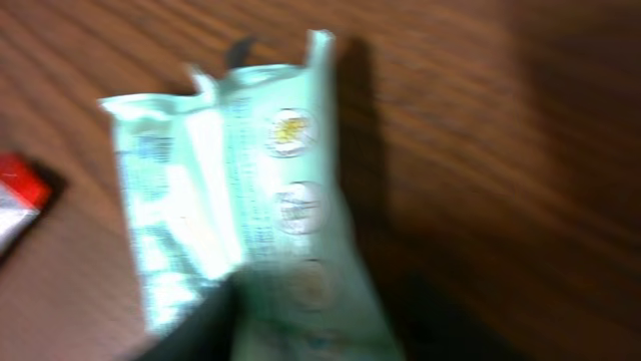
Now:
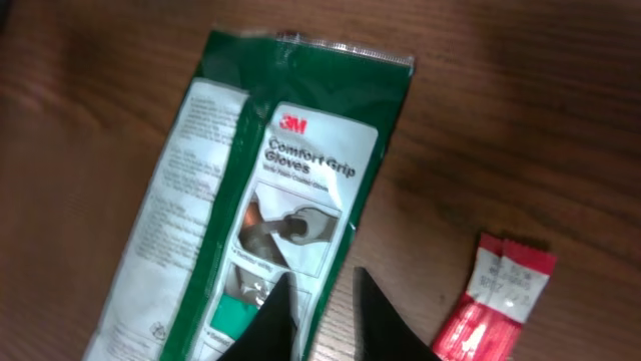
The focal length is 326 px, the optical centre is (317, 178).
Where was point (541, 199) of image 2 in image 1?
[80, 125]
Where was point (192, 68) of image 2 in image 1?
out of view
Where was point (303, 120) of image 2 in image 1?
out of view
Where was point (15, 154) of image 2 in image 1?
out of view
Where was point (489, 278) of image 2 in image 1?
out of view
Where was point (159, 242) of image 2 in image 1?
out of view
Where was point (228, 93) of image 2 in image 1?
out of view
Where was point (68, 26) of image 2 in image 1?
out of view
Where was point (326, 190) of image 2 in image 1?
out of view
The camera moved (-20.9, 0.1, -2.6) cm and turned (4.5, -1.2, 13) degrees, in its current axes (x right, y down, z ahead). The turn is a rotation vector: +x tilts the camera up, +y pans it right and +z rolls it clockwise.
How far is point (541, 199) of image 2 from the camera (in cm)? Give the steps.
In image 1: (80, 125)
Lens distortion: small
With the camera's turn undone = (80, 125) rotated by (-4.5, 1.2, -13) degrees = (88, 204)
Parallax in x = 88 - 541 = -453 px
Pixels from centre = 88 - 317 = -229 px
Depth = (focal length · move right - pixels from centre · move ahead) / parallax = (326 · (-20.9) - (-229) · (-2.6)) / (-453) = (-6813.4 - 595.4) / (-453) = -7408.8 / (-453) = 16.4 cm
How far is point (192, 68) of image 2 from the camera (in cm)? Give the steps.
In image 1: out of view, so can't triangulate
Depth by eye ≈ 22.4 cm
